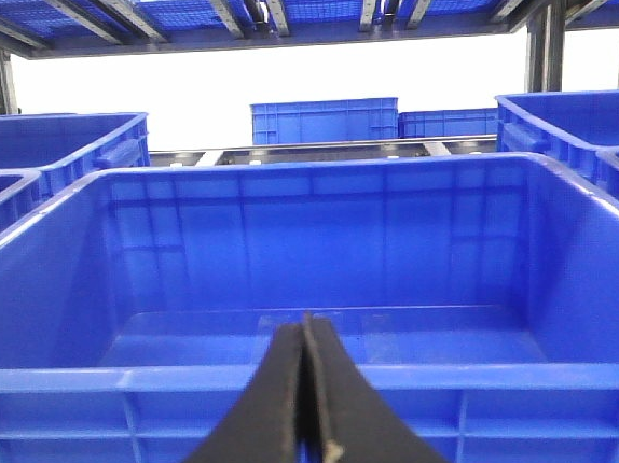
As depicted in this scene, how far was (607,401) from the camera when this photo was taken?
220 mm

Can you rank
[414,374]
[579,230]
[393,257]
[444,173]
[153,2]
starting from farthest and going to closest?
1. [153,2]
2. [393,257]
3. [444,173]
4. [579,230]
5. [414,374]

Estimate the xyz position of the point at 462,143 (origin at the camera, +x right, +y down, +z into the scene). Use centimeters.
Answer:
(33.2, -19.2, 116.8)

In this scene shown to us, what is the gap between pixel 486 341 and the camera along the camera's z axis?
0.50 m

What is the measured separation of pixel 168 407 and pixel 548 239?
359mm

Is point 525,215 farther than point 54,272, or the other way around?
point 525,215

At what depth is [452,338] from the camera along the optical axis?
0.51m

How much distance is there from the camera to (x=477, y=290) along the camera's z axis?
54.5cm

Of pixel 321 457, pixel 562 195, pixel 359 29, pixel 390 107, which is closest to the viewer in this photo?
pixel 321 457

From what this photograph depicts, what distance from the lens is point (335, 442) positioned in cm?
7.1

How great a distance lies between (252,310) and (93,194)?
19.8 cm

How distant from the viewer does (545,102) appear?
0.80 metres

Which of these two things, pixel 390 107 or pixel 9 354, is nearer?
pixel 9 354

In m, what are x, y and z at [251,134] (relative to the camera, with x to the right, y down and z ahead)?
(-0.172, -0.291, 1.569)

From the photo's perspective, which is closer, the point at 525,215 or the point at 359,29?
the point at 525,215

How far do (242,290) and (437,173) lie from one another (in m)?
0.23

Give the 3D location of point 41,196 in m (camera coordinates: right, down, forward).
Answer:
(-0.261, -0.034, 0.512)

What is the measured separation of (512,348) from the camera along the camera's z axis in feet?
1.60

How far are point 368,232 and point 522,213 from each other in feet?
0.47

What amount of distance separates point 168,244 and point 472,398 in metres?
0.38

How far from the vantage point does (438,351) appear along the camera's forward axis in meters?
0.49

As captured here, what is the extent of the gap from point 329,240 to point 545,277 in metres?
0.20

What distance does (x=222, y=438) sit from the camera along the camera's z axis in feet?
0.24
